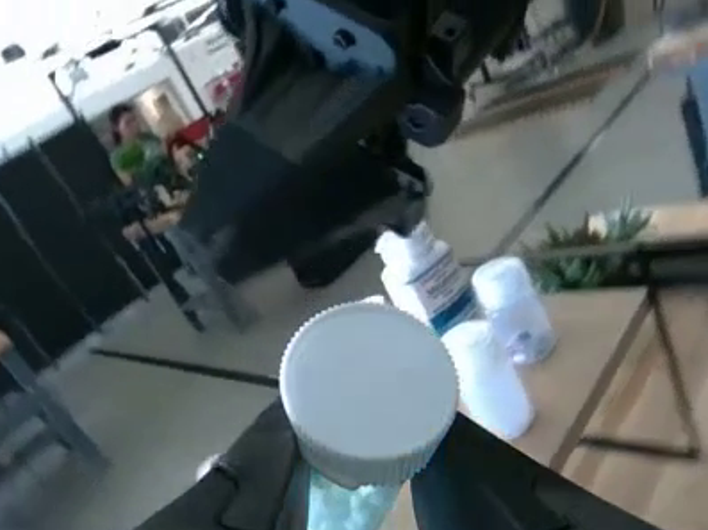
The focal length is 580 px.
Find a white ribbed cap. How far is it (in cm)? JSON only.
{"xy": [370, 380], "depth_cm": 8.4}
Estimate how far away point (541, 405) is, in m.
0.322
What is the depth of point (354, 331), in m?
0.089
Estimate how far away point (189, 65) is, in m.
3.958
